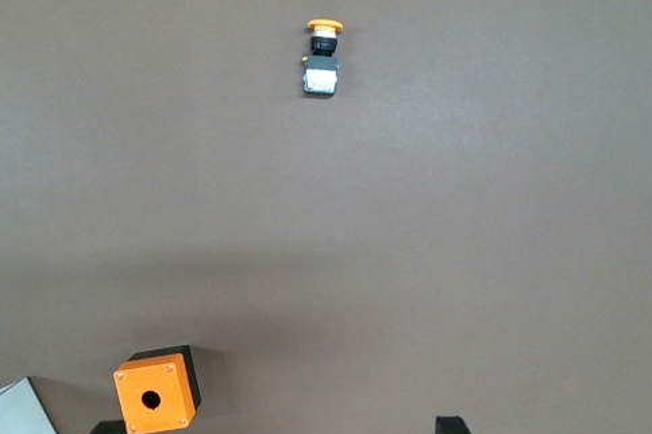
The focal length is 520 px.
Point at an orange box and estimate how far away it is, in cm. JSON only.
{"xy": [157, 391], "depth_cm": 58.4}
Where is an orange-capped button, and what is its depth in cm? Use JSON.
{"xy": [321, 59], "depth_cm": 56.5}
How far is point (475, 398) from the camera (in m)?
0.640
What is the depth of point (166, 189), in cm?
61.8
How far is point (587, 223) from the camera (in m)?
0.608
